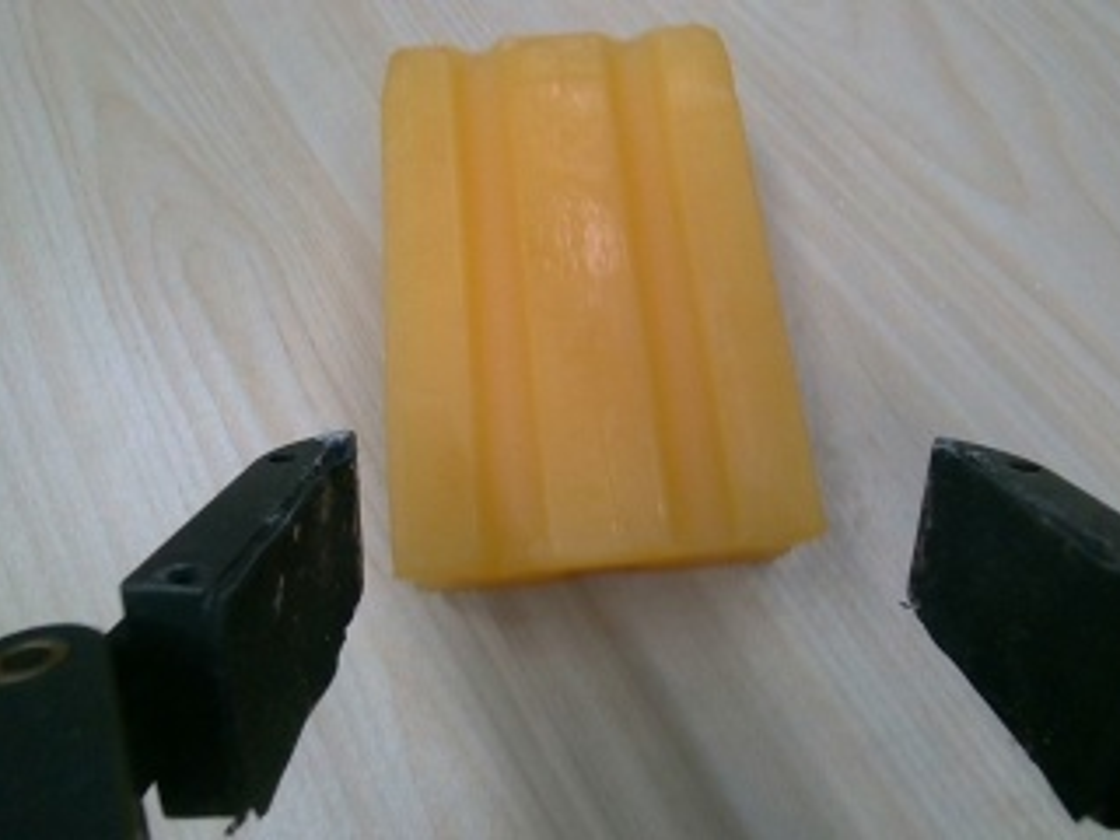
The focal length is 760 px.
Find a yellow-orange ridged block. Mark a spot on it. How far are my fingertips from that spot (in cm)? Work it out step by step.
Where the fingertips would meet: at (622, 463), depth ≈ 11.2 cm
Yellow-orange ridged block: at (603, 446), depth ≈ 13.0 cm
Forward = object depth - fingertip depth = 13.0 - 11.2 = 1.8 cm
Right of the fingertips ≈ -0.2 cm
Down from the fingertips ≈ -0.2 cm
Total distance = √(forward² + right² + down²) = √(1.8² + (-0.2)² + (-0.2)²) = 1.8 cm
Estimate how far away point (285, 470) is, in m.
0.083
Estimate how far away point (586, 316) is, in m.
0.136
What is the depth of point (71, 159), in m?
0.186
